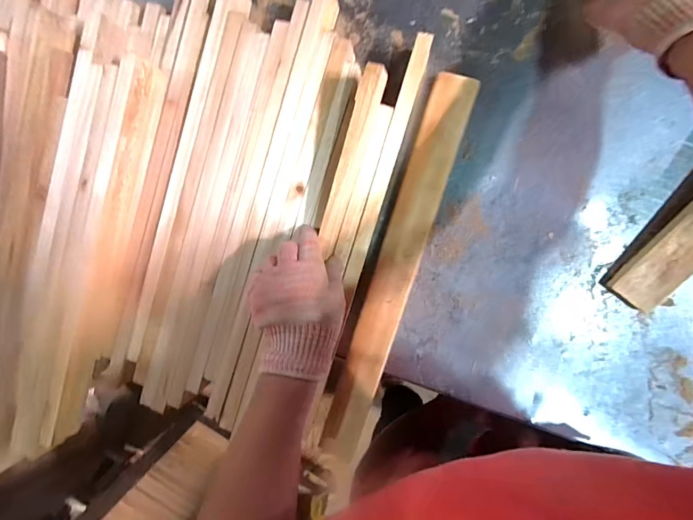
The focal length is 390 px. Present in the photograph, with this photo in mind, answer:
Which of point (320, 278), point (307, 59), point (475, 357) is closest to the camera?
point (320, 278)

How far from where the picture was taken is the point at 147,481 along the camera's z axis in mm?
899

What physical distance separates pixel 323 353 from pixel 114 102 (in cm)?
37.4

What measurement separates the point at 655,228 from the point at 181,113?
58.2 cm

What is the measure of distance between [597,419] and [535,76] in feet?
1.400

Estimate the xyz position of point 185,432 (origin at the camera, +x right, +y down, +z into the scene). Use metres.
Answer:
(-0.464, 0.492, 1.096)

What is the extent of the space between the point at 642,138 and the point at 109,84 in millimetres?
626

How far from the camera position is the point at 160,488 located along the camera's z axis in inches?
35.25

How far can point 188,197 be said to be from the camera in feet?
1.592

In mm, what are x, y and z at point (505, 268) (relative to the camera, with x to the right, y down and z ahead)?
(199, 11, 500)

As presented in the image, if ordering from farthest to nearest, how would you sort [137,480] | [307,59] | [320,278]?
[137,480]
[307,59]
[320,278]

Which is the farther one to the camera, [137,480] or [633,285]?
[137,480]

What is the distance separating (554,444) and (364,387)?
0.836ft

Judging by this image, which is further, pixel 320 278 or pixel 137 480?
pixel 137 480

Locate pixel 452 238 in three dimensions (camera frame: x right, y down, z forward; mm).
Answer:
(133, -27, 502)

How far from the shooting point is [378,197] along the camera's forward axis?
461mm

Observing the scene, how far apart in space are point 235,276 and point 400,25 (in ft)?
1.236

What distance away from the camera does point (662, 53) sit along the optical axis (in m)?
0.347

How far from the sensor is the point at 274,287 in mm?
398

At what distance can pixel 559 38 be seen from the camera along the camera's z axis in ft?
1.545

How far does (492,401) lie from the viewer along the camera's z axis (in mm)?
513

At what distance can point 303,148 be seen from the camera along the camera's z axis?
0.463 metres

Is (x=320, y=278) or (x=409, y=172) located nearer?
(x=320, y=278)
